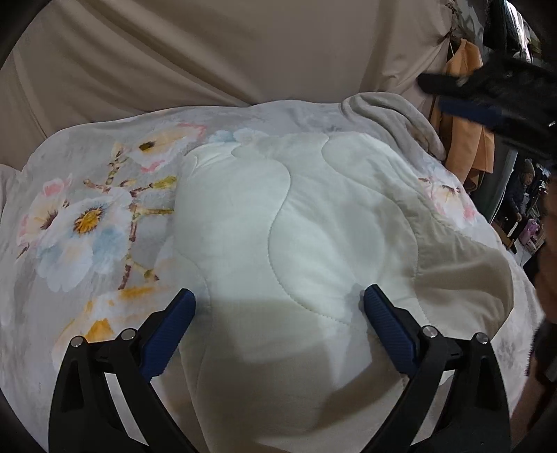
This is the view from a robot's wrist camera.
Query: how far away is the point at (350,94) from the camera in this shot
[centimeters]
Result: approximately 55.2 cm
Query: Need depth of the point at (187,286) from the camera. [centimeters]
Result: approximately 11.9 cm
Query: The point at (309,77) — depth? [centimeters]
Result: approximately 48.1 cm
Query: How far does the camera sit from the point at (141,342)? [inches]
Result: approximately 2.4 in
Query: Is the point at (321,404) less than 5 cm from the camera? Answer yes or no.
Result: no
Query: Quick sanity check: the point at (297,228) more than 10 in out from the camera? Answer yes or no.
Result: no
